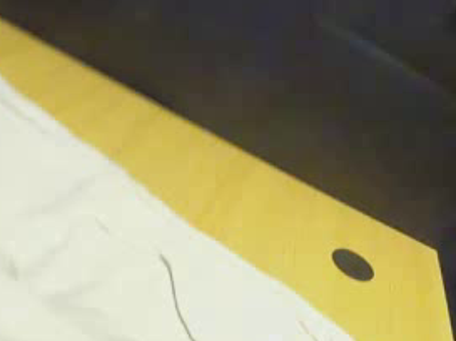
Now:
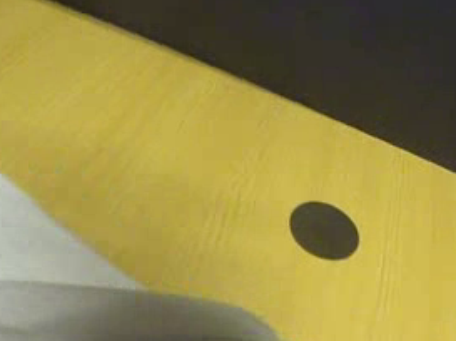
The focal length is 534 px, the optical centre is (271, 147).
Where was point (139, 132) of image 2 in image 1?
[236, 193]
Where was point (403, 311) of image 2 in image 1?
[404, 314]
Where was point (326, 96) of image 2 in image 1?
[347, 185]
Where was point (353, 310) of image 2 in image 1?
[375, 308]
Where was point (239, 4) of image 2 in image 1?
[304, 119]
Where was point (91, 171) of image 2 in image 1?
[214, 210]
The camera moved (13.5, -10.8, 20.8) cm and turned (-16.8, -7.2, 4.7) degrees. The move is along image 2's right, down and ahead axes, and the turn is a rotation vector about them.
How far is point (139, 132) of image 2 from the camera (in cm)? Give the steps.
Match in image 1: (236, 193)
Lens distortion: too large to triangulate
Estimated depth ~ 40.0 cm
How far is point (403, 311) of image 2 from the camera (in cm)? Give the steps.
Match in image 1: (404, 314)
Lens distortion: too large to triangulate
Estimated depth ~ 37.0 cm
